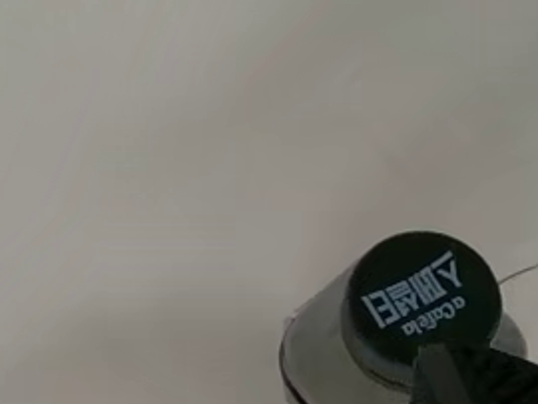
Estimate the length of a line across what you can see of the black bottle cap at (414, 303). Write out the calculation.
Physical size ≈ 4.1 cm
Edges: (346, 340), (486, 265)
Size in pixels = √((486 - 346)² + (340 - 265)²) = 159 px
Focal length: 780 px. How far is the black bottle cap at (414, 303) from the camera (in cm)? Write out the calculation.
Distance = focal length × physical size / size in pixels = 780 × 4.1 / 159 = 20.1 cm
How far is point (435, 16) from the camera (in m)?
0.426
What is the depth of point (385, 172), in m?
0.395
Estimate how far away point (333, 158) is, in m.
0.400
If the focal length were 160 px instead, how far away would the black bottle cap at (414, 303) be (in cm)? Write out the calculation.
Distance = focal length × physical size / size in pixels = 160 × 4.1 / 159 = 4.1 cm
